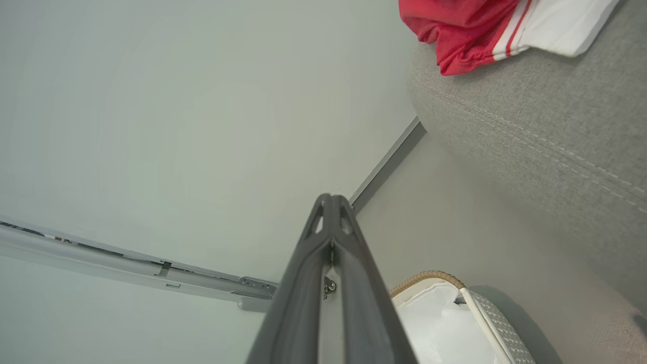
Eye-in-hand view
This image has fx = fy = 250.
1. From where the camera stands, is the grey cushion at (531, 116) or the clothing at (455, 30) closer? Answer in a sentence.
The nearer one is the grey cushion.
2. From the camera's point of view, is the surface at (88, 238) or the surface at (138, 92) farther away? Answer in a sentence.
That would be the surface at (88, 238).
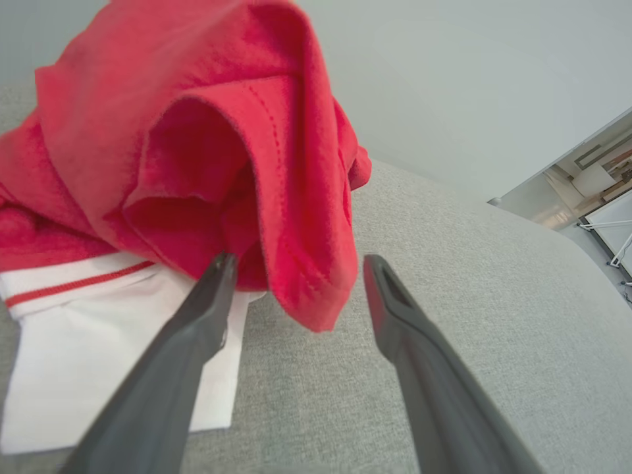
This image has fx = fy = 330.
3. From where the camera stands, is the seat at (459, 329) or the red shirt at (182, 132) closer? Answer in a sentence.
The nearer one is the red shirt.
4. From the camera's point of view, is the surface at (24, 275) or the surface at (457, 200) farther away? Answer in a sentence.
That would be the surface at (457, 200).
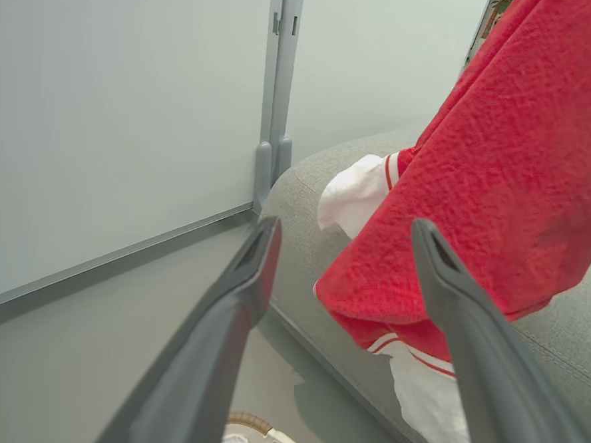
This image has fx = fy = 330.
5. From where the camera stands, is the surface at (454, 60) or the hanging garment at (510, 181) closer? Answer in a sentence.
The nearer one is the hanging garment at (510, 181).
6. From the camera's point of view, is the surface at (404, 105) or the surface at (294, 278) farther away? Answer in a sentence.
That would be the surface at (404, 105).
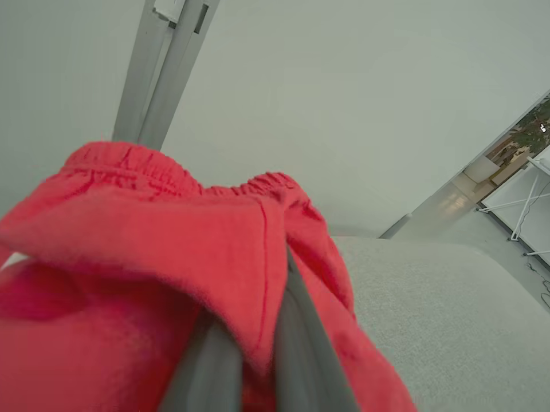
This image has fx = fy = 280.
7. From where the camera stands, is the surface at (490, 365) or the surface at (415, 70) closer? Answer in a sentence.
The nearer one is the surface at (490, 365).
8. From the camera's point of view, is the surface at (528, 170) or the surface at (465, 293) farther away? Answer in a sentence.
That would be the surface at (528, 170).
